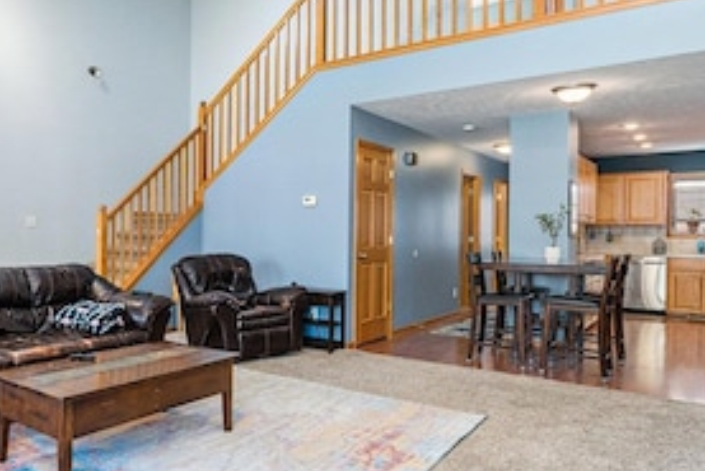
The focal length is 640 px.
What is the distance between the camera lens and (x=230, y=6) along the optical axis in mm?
8621

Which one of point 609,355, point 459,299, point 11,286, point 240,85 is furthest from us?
point 459,299

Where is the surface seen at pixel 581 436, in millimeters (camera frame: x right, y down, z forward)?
(1226, 1174, 4222)

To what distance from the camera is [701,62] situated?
5.36 meters

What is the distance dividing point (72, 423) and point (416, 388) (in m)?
3.02

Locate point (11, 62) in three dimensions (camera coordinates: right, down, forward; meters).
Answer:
(-3.69, -1.89, 6.26)

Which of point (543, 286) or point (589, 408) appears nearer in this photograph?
point (589, 408)

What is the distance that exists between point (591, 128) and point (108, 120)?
5580 mm

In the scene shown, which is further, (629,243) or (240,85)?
(629,243)

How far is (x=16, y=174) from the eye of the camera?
6.30m

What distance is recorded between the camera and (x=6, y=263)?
20.0ft

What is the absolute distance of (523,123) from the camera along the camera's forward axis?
23.1 ft

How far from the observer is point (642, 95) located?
6.45 meters

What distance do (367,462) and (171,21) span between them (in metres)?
6.98

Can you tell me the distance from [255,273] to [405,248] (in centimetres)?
187

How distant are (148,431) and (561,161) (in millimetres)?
4885

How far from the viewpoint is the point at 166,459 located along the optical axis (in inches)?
124

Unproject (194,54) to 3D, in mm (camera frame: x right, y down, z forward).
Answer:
(-2277, -2544, 8783)

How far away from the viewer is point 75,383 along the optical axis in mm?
2831

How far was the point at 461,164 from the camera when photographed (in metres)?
9.69

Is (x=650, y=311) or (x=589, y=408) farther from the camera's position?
(x=650, y=311)

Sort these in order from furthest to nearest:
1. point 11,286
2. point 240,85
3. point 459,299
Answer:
1. point 459,299
2. point 240,85
3. point 11,286

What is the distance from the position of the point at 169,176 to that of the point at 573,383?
4.85 m
